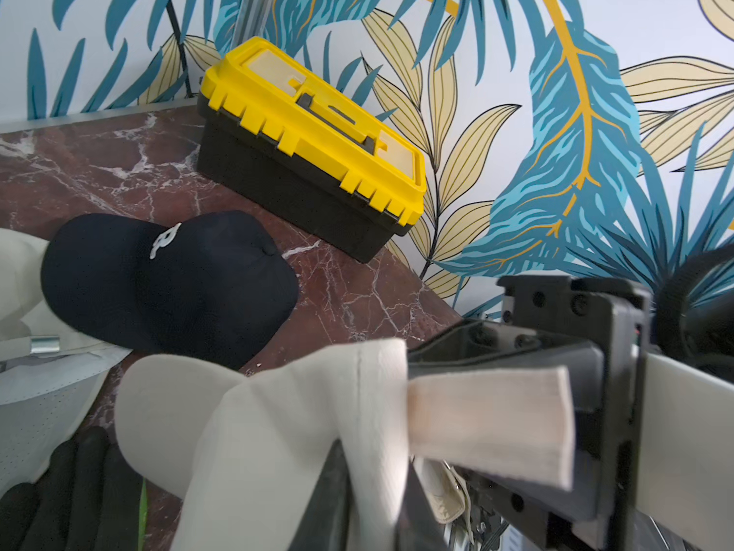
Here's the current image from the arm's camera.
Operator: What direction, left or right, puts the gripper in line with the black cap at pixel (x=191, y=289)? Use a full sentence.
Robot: The black cap at pixel (x=191, y=289) lies to the gripper's left.
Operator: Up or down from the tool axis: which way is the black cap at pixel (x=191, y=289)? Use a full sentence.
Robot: In the end effector's frame, the vertical direction toward the black cap at pixel (x=191, y=289) is down.
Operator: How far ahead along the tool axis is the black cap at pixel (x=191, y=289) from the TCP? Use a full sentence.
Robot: Moving straight along its axis, the tool tip reaches the level of the black cap at pixel (x=191, y=289) after 21.1 centimeters.
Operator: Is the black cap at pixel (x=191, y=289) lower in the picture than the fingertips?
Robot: No.
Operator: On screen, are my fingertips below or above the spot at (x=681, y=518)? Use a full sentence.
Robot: In the image, the fingertips are above the spot at (x=681, y=518).
